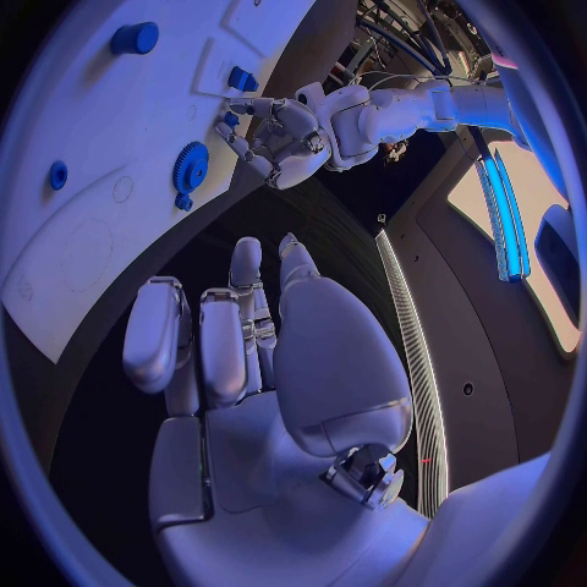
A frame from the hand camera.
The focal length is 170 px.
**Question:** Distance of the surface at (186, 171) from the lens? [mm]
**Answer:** 166

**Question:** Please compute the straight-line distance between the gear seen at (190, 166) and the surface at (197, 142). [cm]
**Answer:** 2.9

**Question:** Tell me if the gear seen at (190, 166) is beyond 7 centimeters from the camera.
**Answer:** yep

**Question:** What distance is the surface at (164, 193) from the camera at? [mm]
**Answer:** 158

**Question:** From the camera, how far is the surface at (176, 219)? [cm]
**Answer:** 20.5

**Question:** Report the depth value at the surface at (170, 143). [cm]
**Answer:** 12.5

